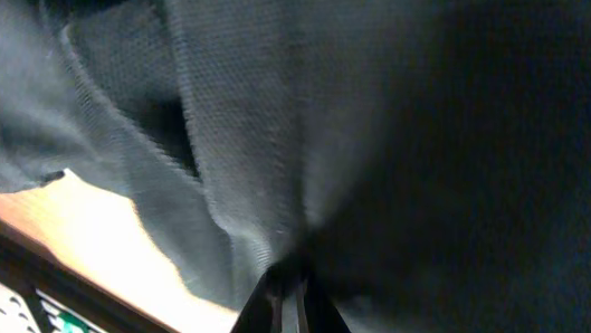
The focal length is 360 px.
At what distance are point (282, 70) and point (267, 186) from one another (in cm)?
3.0

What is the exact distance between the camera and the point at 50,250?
24.9 cm

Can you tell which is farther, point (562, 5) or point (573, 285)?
point (573, 285)

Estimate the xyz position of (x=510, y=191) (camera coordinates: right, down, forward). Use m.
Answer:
(0.050, 0.006, 0.086)

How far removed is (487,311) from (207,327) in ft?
0.531

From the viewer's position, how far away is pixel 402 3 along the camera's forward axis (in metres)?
0.075

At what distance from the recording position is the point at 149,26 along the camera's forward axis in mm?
91

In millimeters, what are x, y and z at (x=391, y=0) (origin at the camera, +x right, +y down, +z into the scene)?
(20, -34, 75)

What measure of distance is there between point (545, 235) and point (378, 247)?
0.130 feet

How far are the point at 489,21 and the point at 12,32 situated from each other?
125 mm

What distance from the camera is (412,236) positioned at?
0.097 meters

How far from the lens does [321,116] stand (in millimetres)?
90

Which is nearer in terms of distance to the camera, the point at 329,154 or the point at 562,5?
the point at 562,5

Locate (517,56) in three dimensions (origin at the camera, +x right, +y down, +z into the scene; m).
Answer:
(0.045, -0.022, 0.074)

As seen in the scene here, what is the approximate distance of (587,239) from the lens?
0.281 feet

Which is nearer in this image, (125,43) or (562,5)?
(562,5)

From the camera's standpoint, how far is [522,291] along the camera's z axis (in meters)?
0.094

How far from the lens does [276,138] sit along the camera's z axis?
0.092 metres

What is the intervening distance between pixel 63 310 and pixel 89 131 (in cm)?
20.2

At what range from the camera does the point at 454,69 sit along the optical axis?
0.078 meters

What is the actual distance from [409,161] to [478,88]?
2.2 cm
